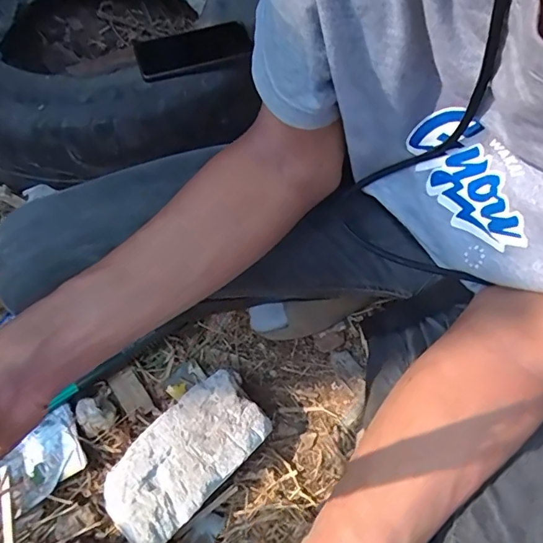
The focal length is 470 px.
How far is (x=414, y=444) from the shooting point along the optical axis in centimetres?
27.8

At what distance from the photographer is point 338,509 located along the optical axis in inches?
10.80

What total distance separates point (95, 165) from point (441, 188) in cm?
49.2

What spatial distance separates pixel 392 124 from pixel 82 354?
0.257 meters

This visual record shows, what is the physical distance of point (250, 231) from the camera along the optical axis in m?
0.349

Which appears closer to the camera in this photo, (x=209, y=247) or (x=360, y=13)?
(x=360, y=13)

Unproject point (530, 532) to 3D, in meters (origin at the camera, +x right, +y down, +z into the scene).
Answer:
(0.143, 0.143, 0.261)

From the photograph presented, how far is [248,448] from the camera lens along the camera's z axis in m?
0.552

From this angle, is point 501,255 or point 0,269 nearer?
point 501,255

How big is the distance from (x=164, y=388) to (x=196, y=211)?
0.359 m

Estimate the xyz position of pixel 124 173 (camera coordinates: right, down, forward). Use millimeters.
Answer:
(-129, -86, 413)

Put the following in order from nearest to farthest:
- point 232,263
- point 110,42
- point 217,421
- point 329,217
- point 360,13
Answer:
1. point 360,13
2. point 232,263
3. point 329,217
4. point 217,421
5. point 110,42

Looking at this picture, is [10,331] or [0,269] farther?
[0,269]

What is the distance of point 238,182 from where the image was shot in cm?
34.8

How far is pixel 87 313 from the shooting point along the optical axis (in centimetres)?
29.3

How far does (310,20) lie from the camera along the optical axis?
261 millimetres

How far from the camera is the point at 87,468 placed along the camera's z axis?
0.578 m

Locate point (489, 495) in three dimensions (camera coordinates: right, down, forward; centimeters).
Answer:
(13.2, 13.5, 28.6)

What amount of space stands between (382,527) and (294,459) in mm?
355

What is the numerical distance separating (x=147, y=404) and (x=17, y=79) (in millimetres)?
476

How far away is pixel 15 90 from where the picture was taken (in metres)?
0.625

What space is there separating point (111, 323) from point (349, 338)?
0.409m

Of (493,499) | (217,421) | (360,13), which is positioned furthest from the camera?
(217,421)
